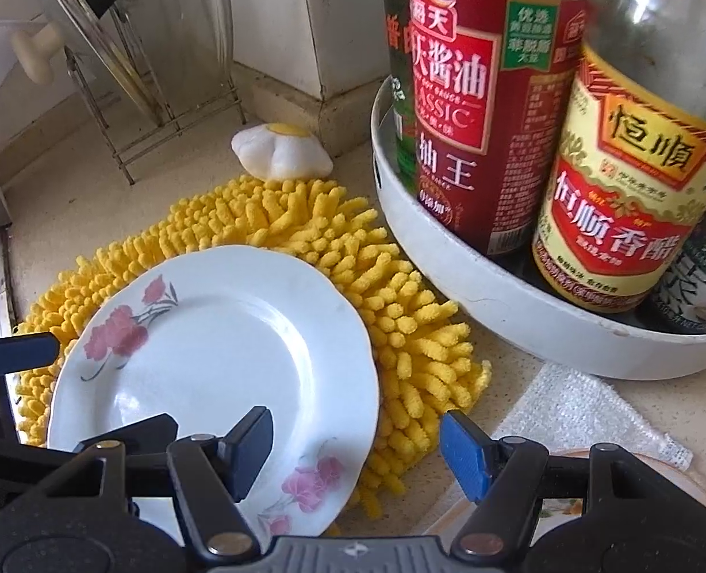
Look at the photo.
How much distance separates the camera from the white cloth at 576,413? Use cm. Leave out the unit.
17.9
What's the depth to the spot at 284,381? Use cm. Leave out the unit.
19.1
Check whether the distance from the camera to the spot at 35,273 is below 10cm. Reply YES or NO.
NO
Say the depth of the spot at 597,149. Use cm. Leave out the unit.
11.3
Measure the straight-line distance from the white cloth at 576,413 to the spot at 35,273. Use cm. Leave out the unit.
39.6
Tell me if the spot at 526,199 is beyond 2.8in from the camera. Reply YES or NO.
YES
